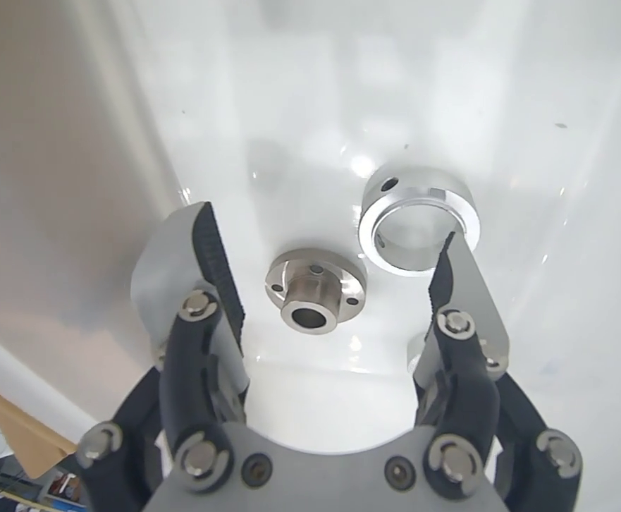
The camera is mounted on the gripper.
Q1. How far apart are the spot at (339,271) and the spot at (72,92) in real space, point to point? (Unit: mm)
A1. Around 133 millimeters

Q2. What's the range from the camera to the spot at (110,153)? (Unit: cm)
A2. Around 13.9 centimeters

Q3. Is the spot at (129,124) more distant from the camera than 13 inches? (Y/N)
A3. N

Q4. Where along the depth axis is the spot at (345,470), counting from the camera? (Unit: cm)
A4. Around 6.1 centimeters

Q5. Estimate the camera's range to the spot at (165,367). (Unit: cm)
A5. Around 8.2 centimeters

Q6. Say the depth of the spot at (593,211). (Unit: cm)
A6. Around 13.0 centimeters

